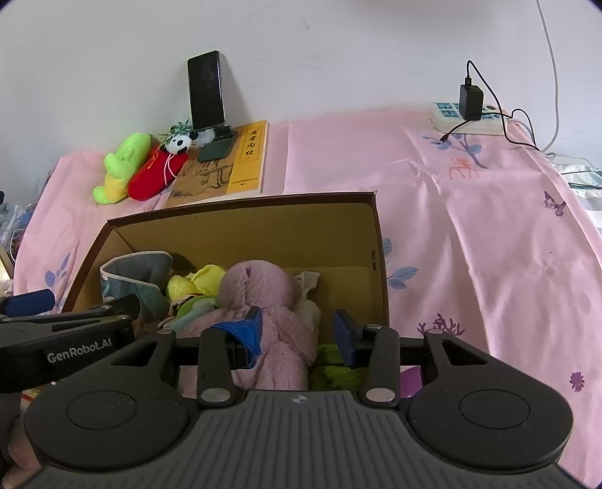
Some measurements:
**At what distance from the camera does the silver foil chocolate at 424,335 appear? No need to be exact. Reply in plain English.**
There isn't a silver foil chocolate in this view.

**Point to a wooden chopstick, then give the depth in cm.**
I can't tell, because I don't see any wooden chopstick.

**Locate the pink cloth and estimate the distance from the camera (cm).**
470,233, 32cm

